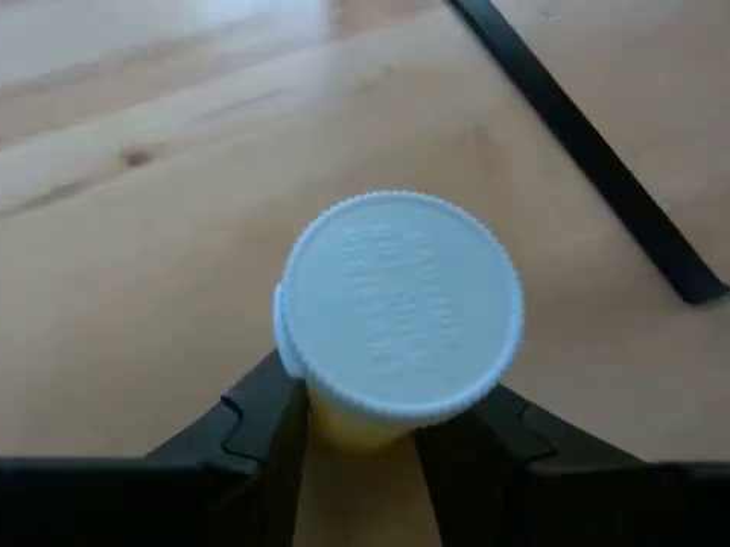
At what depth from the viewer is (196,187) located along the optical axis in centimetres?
12.9

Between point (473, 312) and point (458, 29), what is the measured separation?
0.126 metres

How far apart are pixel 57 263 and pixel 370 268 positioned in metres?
0.094

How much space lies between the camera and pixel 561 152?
0.474ft

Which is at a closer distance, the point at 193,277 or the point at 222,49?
the point at 193,277

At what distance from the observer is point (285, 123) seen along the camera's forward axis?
0.457ft

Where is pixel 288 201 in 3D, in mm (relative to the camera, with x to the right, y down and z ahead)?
(-21, -19, 130)

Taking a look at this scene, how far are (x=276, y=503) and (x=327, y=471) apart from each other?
50 millimetres

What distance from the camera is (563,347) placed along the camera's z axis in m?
0.123

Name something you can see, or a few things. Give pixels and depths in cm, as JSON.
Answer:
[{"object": "yellow bottle", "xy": [397, 327], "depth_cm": 6.2}]

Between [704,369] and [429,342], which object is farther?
[704,369]

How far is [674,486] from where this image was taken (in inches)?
1.57

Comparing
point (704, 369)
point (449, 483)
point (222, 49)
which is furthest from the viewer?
point (222, 49)

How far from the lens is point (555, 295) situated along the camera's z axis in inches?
5.04

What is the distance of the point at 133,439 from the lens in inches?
4.12

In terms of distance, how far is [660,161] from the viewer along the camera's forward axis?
14.6 cm

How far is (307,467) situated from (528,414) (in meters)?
0.053

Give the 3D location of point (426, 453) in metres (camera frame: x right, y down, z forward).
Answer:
(0.011, 0.033, 0.091)
